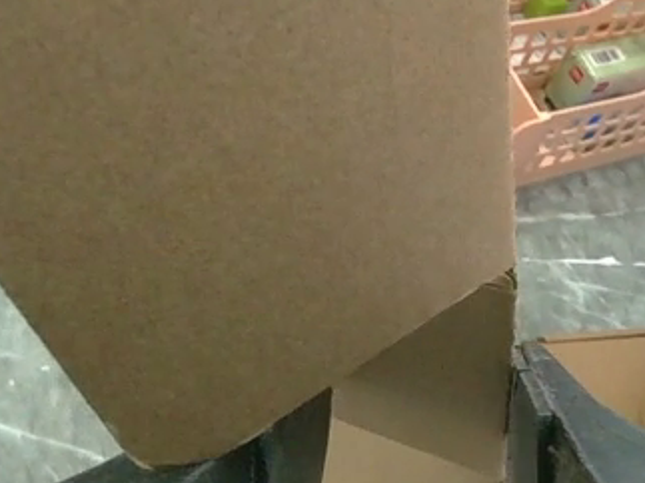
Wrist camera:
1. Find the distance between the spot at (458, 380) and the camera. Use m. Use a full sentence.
The z-distance from the camera to the spot at (458, 380) is 0.130 metres.
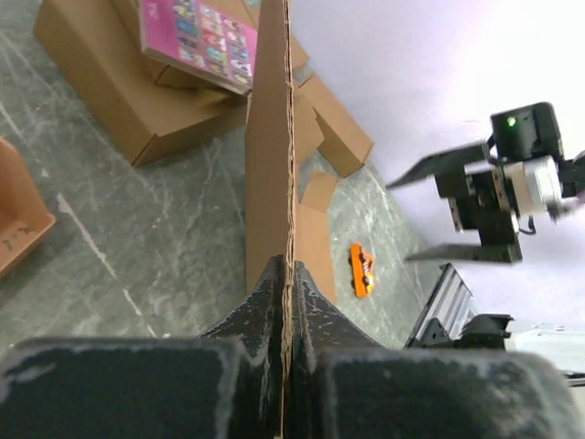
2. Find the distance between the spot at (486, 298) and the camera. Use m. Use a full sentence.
The z-distance from the camera to the spot at (486, 298) is 0.885 metres.
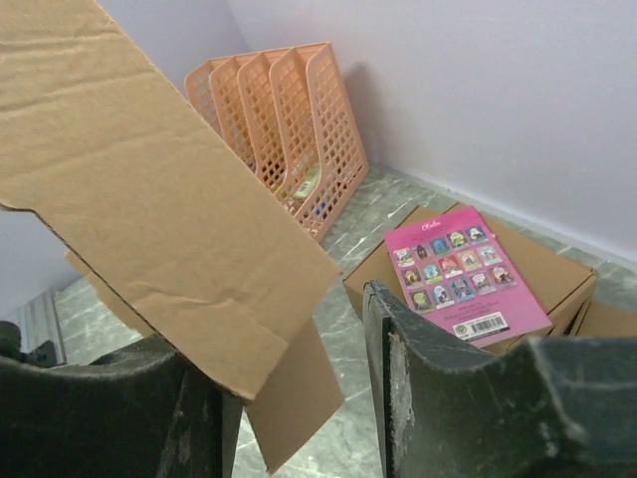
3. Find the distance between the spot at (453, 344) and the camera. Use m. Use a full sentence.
The z-distance from the camera to the spot at (453, 344) is 0.082 metres.
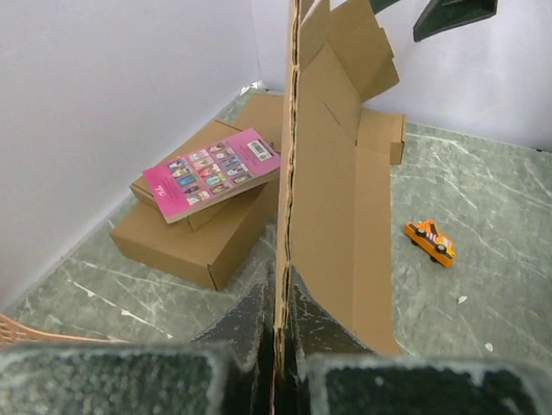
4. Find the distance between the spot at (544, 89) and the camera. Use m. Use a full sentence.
The z-distance from the camera to the spot at (544, 89) is 0.712 metres.
